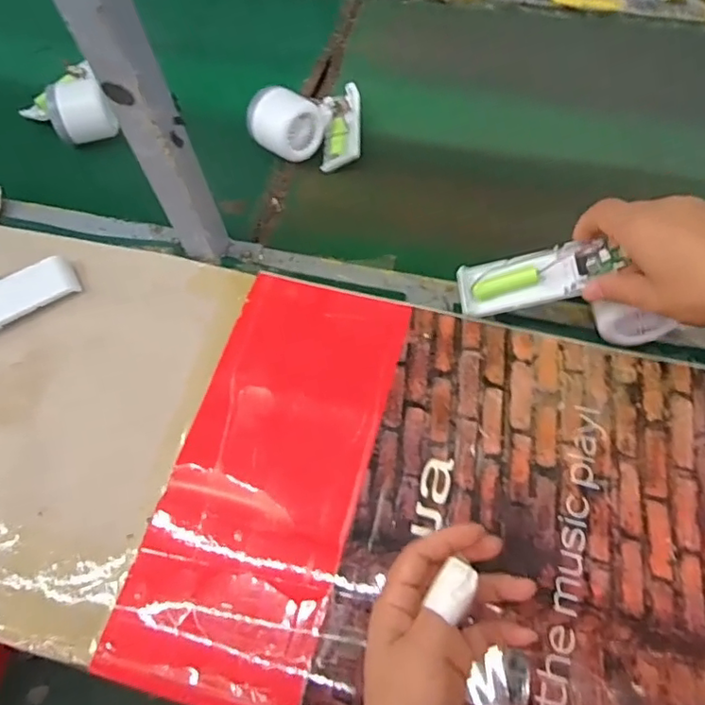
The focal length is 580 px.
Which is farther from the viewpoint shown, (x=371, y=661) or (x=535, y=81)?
(x=535, y=81)

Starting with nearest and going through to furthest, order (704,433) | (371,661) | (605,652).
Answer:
(371,661) < (605,652) < (704,433)

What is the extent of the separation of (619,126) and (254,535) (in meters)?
0.619

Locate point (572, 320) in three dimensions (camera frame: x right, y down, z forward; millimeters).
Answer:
(184, -26, 489)

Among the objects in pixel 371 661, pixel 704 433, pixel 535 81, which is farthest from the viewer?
pixel 535 81

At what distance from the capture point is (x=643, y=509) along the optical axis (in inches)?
16.37

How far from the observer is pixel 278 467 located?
441 millimetres

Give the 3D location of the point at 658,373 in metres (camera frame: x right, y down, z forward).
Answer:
(0.239, 0.017, 0.457)

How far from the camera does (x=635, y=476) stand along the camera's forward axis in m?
0.425

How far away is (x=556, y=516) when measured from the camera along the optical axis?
0.417 meters

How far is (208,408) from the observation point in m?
0.466

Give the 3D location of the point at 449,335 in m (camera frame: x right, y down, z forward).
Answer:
(0.080, -0.014, 0.480)

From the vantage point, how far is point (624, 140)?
696 mm

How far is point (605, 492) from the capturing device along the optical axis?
42.3cm

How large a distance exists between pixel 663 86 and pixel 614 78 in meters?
0.059

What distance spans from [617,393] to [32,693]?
1.127m

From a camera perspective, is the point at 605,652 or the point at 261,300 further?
the point at 261,300

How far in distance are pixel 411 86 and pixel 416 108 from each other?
2.5cm

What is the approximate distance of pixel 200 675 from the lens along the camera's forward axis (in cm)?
37.8

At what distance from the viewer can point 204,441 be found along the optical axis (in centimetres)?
45.3

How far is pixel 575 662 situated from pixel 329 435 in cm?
22.3

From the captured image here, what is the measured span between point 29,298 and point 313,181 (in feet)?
0.908
